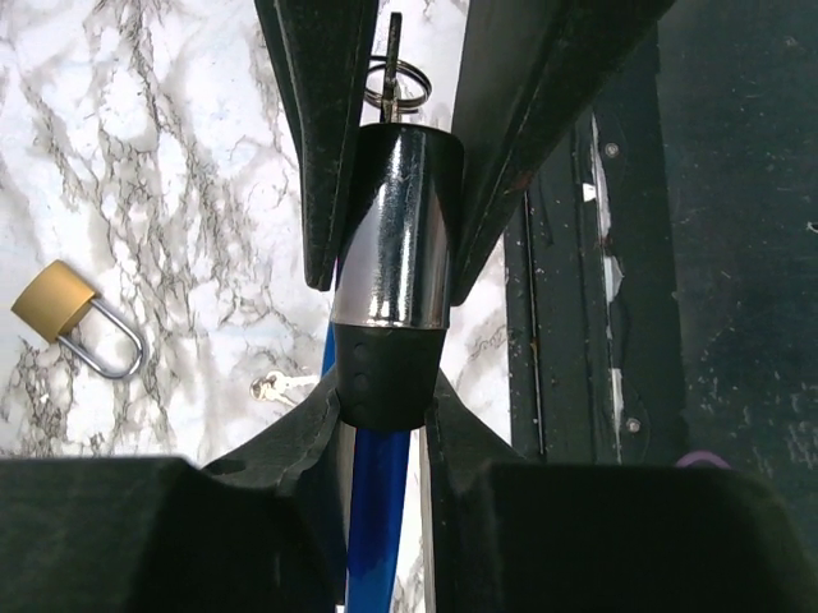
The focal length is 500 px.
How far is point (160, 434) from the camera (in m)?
0.423
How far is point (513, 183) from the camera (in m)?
0.093
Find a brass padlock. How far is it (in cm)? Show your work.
Pixel: (58, 299)
Opposite edges: (32, 282), (136, 371)
Span in pixels = sqrt((136 - 32)**2 + (371 - 282)**2) = 137 px
True span ~ 11.4 cm
Distance from the camera = focal length * true span / span in pixels = 500 * 11.4 / 137 = 41.6 cm
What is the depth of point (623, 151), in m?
0.443
